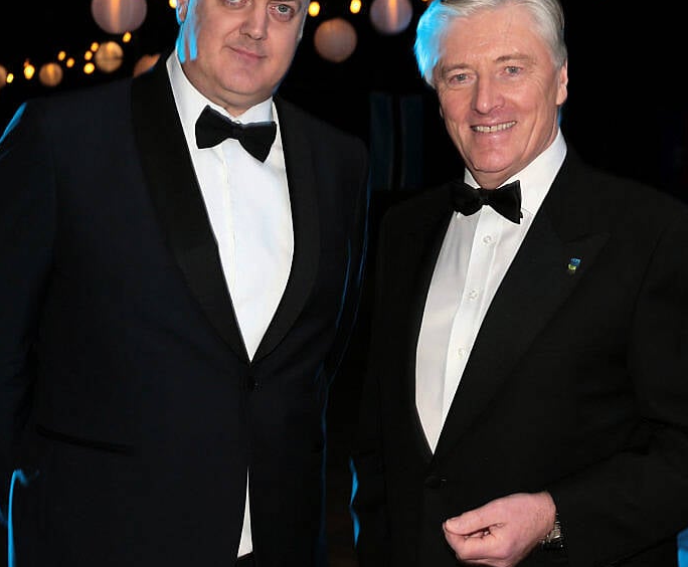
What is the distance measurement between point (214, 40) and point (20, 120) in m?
0.42

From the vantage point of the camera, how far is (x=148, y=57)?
2461 cm

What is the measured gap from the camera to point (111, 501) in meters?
2.48

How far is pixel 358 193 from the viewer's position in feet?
9.48

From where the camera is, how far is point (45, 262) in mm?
2481

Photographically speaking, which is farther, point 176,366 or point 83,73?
point 83,73

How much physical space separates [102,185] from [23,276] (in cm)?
23

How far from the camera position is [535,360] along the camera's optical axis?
2266 millimetres

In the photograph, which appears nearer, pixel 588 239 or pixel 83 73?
pixel 588 239

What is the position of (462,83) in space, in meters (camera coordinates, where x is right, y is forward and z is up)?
(0.22, 2.48, 0.38)

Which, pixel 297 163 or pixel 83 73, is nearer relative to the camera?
pixel 297 163

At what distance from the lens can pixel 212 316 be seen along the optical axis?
8.10 ft

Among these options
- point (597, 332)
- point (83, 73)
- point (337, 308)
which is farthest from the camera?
point (83, 73)

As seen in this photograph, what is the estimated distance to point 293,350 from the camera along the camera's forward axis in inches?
101

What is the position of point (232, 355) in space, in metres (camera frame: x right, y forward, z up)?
(-0.21, 2.49, -0.14)

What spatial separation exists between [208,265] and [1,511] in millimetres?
711

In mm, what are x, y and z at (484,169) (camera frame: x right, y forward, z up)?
(263, 2459, 214)

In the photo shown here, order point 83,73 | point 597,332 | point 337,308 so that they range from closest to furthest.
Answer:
point 597,332, point 337,308, point 83,73

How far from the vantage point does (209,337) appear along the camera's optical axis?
2.48 metres

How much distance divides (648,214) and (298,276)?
685 millimetres

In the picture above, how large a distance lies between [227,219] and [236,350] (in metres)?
0.28

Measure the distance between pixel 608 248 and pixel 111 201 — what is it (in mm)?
936

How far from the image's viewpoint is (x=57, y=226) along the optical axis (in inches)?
98.0
